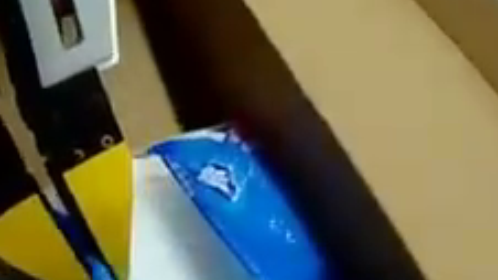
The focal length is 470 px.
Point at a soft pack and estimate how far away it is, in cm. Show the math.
Position in the image: (221, 234)
Opposite edges: (223, 244), (287, 197)
Apparent size = sqrt((287 - 223)^2 + (244 - 197)^2) = 79 px
Actual size: about 2.5 cm
Distance from the camera = focal length * actual size / apparent size = 470 * 2.5 / 79 = 14.9 cm
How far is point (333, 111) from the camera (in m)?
0.134
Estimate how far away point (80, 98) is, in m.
0.113
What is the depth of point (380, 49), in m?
0.190
